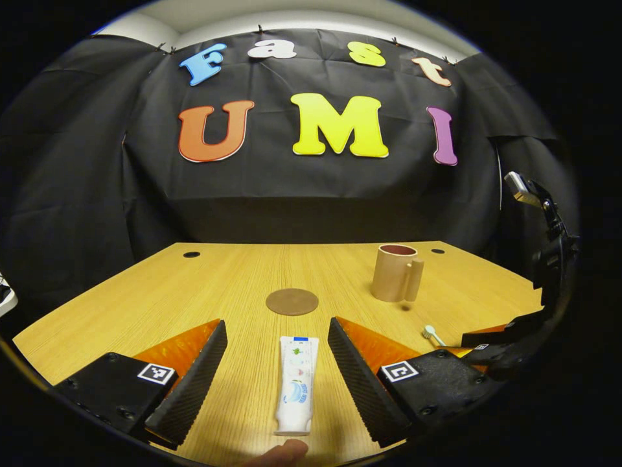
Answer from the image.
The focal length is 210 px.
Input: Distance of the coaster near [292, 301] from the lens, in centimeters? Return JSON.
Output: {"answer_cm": 32.3}
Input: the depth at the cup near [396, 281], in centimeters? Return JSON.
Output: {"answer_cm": 31.7}
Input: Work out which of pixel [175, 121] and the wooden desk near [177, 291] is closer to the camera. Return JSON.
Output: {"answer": "wooden desk near [177, 291]"}
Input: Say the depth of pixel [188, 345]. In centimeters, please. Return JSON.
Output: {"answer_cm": 9.0}
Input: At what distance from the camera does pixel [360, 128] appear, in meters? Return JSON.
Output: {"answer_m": 0.644}
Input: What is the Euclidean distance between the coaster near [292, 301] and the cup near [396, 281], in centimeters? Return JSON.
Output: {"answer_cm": 17.7}
